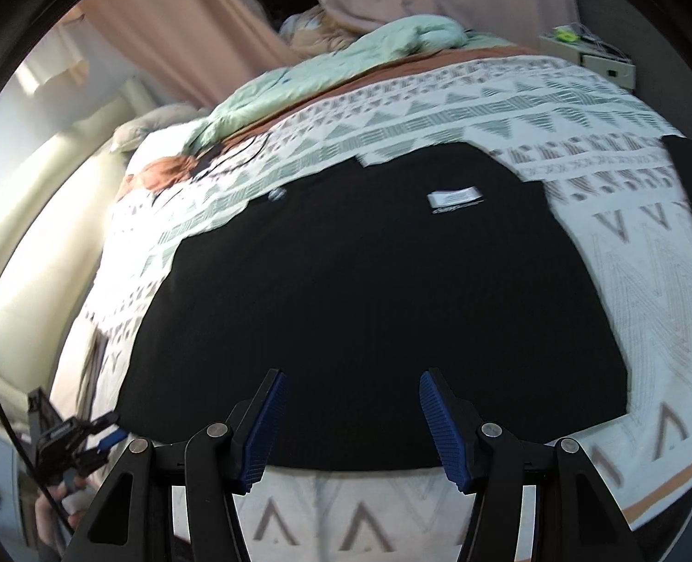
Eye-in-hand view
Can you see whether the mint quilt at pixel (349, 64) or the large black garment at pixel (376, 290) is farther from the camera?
The mint quilt is deeper.

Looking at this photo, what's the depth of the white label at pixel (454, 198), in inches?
About 10.1 inches from the camera.

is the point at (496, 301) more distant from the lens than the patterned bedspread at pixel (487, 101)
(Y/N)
N

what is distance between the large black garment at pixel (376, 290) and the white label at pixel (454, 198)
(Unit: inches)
roughly 4.9 inches

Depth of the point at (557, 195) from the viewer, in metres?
Maybe 0.223 metres.

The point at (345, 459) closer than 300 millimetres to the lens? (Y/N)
Y

